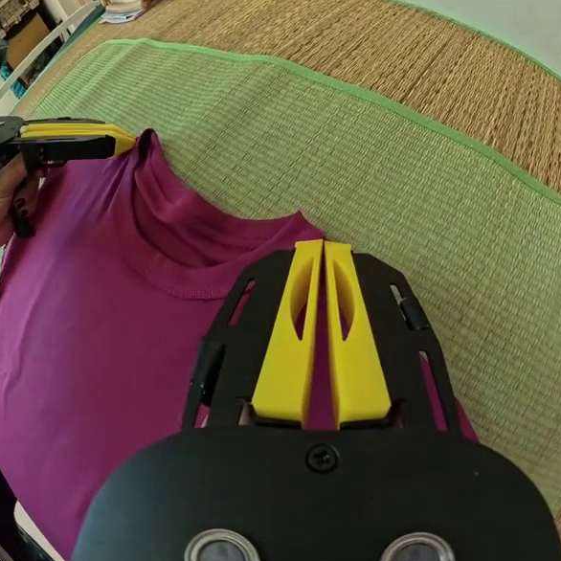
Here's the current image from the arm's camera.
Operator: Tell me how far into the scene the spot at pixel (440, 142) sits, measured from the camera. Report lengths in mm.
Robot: About 189 millimeters.
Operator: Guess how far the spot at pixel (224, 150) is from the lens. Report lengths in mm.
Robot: About 237 millimeters.
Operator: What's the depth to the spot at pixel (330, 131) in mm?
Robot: About 216 millimeters.
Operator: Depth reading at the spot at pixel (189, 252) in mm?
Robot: About 216 millimeters.
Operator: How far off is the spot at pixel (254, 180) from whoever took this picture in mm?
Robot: About 223 millimeters.
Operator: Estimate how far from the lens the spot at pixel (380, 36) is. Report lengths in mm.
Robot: About 230 millimeters.
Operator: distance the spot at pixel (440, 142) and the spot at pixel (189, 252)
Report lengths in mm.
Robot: About 239 millimeters.
